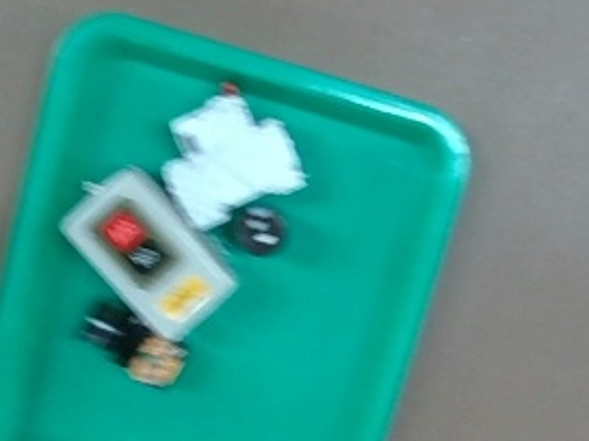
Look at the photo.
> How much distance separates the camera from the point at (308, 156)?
54.9 cm
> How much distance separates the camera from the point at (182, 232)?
50.4 cm
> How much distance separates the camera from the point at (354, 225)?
55.5 cm
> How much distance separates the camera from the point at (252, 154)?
51.5 cm
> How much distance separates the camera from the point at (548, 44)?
55.3 cm
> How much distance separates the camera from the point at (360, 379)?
56.4 cm
